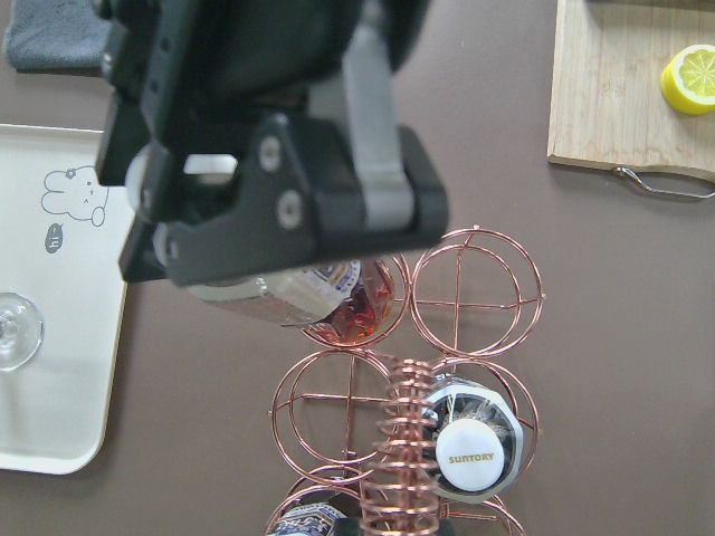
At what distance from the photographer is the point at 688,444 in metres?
0.445

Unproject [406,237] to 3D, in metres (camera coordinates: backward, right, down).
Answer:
(-0.088, 0.008, -0.006)

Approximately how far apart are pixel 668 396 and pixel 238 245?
1.563ft

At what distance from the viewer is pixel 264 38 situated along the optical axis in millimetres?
88

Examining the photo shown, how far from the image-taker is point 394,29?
0.298 ft

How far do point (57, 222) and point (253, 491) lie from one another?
11.94 inches

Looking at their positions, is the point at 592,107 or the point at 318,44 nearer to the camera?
the point at 318,44

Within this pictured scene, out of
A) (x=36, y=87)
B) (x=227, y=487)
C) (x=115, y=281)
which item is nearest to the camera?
(x=227, y=487)

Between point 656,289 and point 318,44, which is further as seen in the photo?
point 656,289

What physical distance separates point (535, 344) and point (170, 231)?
40.5cm

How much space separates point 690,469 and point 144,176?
0.503 metres

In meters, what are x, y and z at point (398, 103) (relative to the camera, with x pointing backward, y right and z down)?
(-0.498, 0.039, -0.161)

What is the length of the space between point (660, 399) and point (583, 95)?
283 mm

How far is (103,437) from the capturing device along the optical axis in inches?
17.69

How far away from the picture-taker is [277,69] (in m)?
0.089

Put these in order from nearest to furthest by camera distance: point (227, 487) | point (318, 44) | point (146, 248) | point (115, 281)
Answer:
1. point (318, 44)
2. point (146, 248)
3. point (227, 487)
4. point (115, 281)

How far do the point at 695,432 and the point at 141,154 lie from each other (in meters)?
0.492

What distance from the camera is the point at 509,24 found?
1.674 feet

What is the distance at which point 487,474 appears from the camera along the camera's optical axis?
0.284 meters

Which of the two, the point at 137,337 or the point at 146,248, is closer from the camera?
the point at 146,248

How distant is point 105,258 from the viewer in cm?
47.6

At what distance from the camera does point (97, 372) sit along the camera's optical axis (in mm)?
460

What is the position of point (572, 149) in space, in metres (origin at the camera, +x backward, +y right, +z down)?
(-0.475, 0.196, -0.112)
